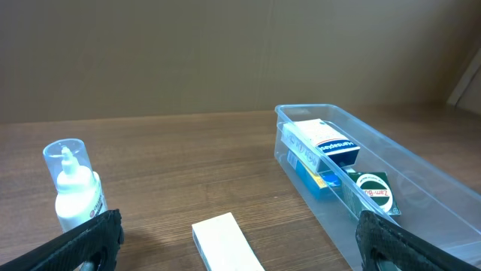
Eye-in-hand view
### How far apart are the fingertips and the container near x=438, y=203?
30.9 centimetres

### To grab the white bottle, do I steer left or right?
left

### what's the forward distance to the white bottle from the fingertips along the approach axis
9.1 centimetres

